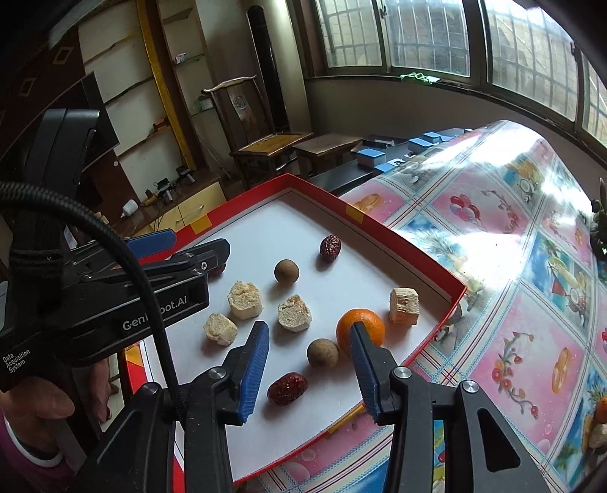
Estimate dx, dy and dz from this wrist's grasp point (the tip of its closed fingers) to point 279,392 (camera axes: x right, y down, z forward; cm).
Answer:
(-1.8, 4.2, 0.6)

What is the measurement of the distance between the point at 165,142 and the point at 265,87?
0.877 metres

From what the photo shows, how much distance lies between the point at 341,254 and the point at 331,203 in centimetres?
6.9

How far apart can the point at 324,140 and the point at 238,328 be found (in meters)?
1.367

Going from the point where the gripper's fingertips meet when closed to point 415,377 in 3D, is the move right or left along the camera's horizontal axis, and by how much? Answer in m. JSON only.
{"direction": "right", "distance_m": 0.039}

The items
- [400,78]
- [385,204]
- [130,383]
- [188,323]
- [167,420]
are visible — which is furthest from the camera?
[400,78]

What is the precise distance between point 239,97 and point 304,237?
1.563 m

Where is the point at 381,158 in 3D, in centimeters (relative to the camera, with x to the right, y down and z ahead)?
(12.2, -18.0, 33.4)

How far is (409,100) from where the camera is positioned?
3.313ft

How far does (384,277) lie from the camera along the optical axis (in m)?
0.203

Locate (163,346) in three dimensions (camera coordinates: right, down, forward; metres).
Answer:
(-0.039, 0.021, 0.053)

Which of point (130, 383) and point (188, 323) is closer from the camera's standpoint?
point (130, 383)

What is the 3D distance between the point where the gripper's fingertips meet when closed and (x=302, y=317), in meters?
0.042

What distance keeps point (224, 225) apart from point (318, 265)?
0.475ft

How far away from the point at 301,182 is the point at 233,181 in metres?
1.788

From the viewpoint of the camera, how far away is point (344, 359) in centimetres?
16.0

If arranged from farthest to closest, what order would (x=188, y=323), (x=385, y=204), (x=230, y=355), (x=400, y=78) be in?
(x=400, y=78) > (x=385, y=204) > (x=188, y=323) > (x=230, y=355)

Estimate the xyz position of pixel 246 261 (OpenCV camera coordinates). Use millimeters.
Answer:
(-61, -9, 239)

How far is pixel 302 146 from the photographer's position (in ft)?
4.081

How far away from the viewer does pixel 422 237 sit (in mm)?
238

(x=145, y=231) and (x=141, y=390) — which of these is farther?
(x=145, y=231)

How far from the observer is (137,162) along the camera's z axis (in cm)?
134.7

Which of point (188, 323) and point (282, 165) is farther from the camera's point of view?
point (282, 165)

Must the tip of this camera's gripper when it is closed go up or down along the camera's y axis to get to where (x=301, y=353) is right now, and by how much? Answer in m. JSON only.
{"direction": "down", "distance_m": 0.026}

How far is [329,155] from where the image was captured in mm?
1158

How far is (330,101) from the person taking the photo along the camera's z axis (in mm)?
1445

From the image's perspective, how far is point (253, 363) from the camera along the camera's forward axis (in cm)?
8.8
